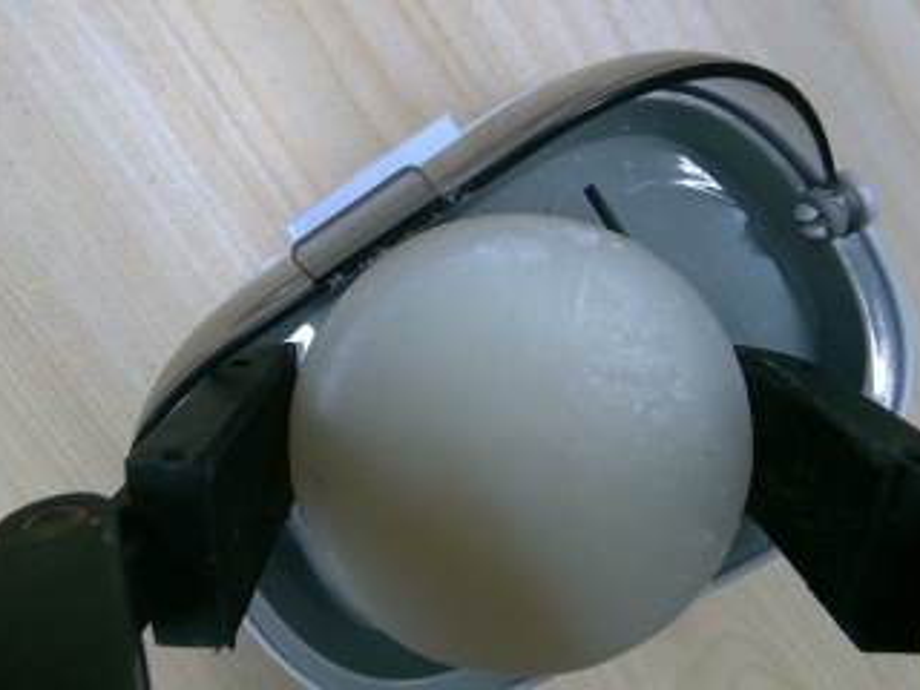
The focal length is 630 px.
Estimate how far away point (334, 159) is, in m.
0.144
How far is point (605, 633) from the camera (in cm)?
8.1
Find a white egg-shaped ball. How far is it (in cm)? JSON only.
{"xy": [521, 444], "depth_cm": 7.4}
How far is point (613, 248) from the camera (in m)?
0.075
